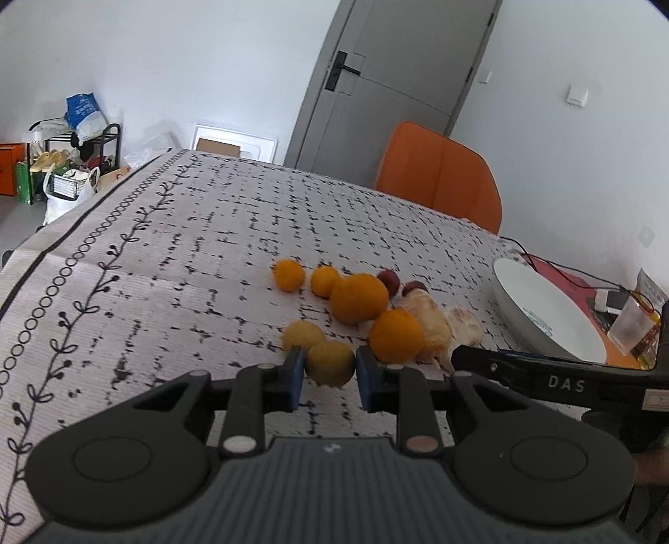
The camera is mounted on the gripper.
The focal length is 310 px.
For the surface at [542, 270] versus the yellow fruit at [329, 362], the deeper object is the surface at [542, 270].
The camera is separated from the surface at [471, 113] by fifty-eight inches.
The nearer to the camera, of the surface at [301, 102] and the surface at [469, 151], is the surface at [469, 151].
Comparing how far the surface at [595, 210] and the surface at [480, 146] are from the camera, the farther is the surface at [480, 146].
